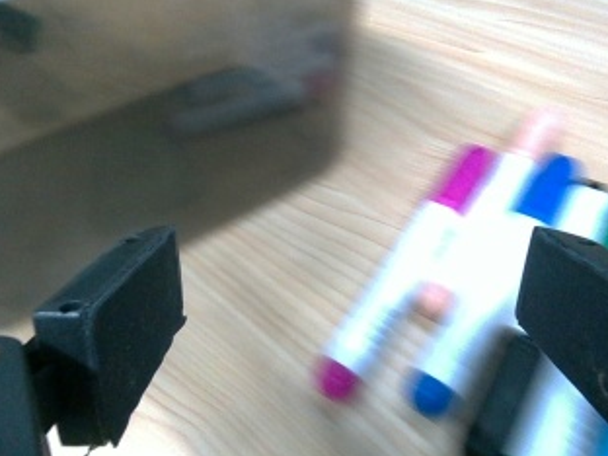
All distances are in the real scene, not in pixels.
point x=367, y=121–point x=2, y=219 distance - 0.176 metres.
camera distance difference point x=367, y=121 vs point x=16, y=49 - 0.126 metres.
distance camera to point x=363, y=205 - 0.201 metres.
point x=2, y=219 z-depth - 0.139 metres.
measured depth of point x=242, y=283 - 0.179 metres.
point x=585, y=435 z distance from camera - 0.124 metres.
point x=347, y=277 distance from viewpoint - 0.177 metres.
